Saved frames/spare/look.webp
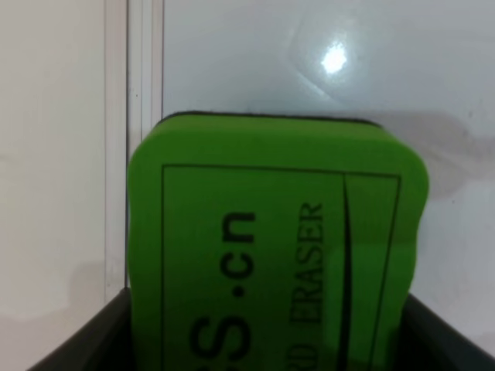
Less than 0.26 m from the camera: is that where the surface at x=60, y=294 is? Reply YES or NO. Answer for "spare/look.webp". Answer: YES
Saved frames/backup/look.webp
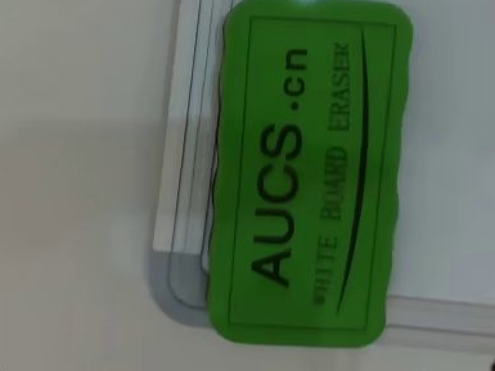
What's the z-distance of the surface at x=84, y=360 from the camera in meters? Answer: around 0.266 m
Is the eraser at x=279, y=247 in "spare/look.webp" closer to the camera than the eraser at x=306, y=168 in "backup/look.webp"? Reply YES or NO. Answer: YES
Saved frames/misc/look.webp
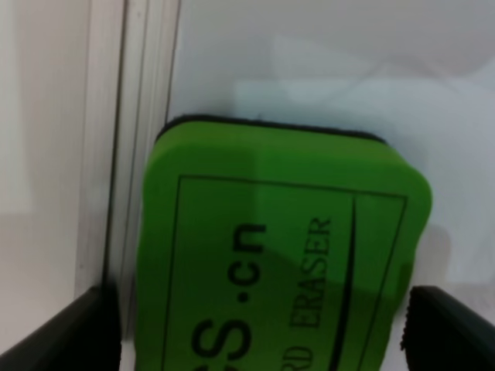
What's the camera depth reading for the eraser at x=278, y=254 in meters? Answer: around 0.091 m
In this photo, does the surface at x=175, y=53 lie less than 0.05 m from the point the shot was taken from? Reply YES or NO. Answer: NO
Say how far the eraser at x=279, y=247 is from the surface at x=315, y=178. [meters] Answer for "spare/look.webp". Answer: around 0.015 m
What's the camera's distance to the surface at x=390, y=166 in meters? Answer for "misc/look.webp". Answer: around 0.087 m
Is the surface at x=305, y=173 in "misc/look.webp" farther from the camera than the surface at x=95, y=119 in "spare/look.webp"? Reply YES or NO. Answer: NO
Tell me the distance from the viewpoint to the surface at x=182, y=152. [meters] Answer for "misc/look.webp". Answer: around 0.083 m
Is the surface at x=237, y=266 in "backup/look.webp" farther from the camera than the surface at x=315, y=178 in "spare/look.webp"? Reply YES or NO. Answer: YES
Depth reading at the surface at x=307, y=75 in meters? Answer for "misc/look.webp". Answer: around 0.097 m
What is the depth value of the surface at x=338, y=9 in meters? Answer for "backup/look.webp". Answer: around 0.232 m
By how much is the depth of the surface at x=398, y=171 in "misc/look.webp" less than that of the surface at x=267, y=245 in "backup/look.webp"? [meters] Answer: 0.149 m
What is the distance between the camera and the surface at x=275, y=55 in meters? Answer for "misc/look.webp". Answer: around 0.094 m
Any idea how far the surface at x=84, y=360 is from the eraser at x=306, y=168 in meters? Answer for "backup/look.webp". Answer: around 0.103 m
